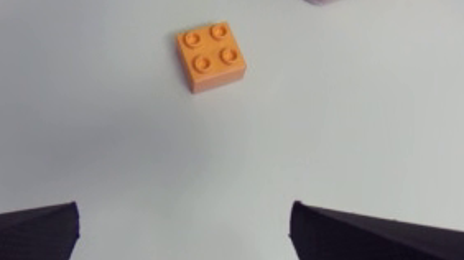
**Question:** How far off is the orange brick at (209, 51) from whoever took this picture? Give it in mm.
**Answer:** The camera is separated from the orange brick at (209, 51) by 207 millimetres.

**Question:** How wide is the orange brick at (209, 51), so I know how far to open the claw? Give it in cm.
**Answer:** The real-world width of the orange brick at (209, 51) is close to 3.2 centimetres.

